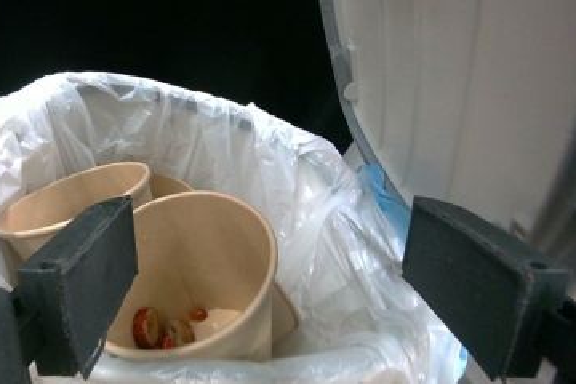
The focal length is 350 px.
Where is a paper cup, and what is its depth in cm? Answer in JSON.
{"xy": [42, 212], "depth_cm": 17.0}
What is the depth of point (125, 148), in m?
0.232
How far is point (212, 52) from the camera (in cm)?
112.6
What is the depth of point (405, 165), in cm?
18.5
